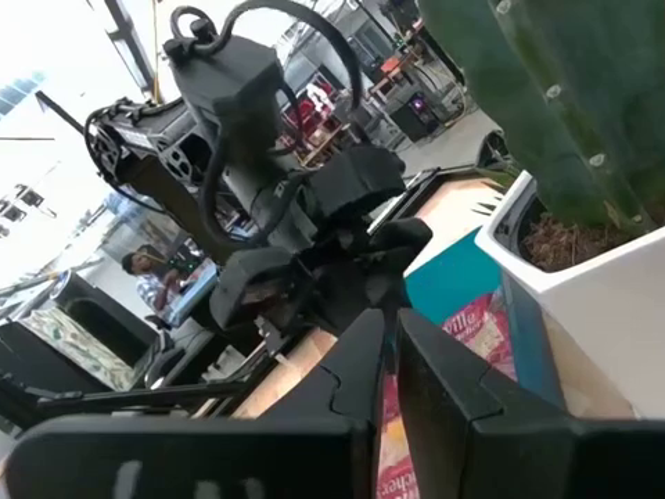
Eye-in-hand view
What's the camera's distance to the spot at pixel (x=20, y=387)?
about 68.2 cm
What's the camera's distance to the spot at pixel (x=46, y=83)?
about 326.4 cm
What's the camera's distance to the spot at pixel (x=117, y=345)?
about 181.1 cm
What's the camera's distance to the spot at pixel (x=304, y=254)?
about 29.0 cm
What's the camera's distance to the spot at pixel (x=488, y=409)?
about 5.9 cm
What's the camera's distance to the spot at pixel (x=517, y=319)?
about 28.0 cm
